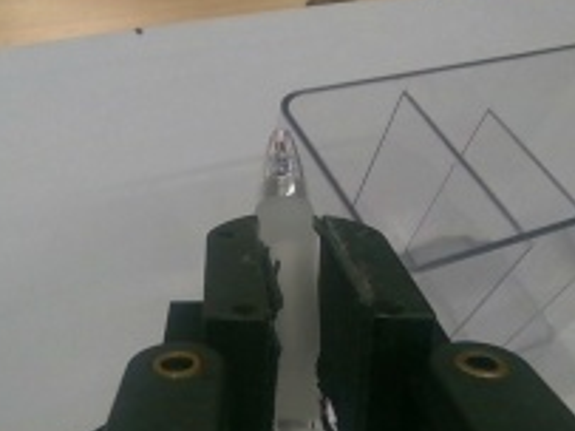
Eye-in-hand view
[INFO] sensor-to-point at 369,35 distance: 38.4 centimetres
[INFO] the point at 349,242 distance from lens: 9.9 centimetres
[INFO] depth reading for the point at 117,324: 22.3 centimetres
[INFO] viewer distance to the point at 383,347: 7.9 centimetres
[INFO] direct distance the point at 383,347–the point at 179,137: 23.2 centimetres
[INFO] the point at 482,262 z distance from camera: 15.0 centimetres
